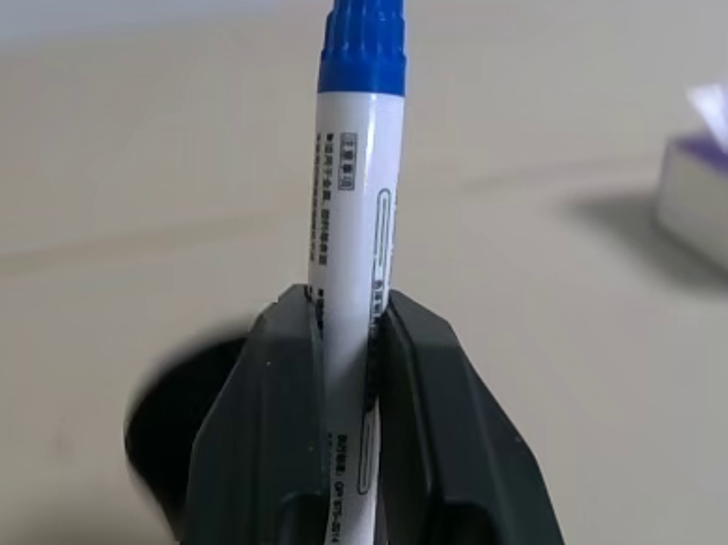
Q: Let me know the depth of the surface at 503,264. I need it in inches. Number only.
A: 18.7
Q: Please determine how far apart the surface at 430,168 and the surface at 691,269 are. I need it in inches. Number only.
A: 8.0
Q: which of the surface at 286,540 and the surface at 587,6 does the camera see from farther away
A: surface at 587,6
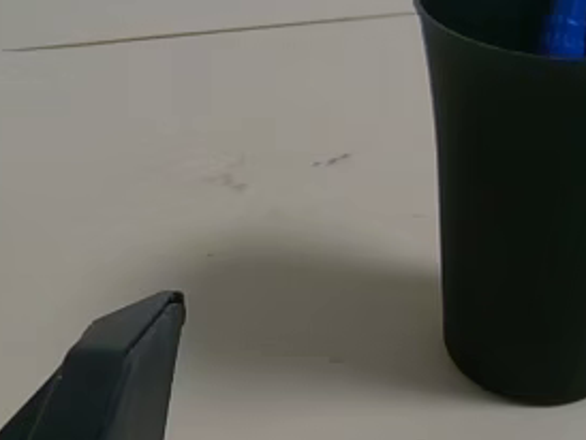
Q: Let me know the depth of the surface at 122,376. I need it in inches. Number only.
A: 3.8
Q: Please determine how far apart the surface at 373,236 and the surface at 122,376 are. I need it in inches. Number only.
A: 9.9
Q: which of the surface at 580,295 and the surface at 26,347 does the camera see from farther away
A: surface at 26,347
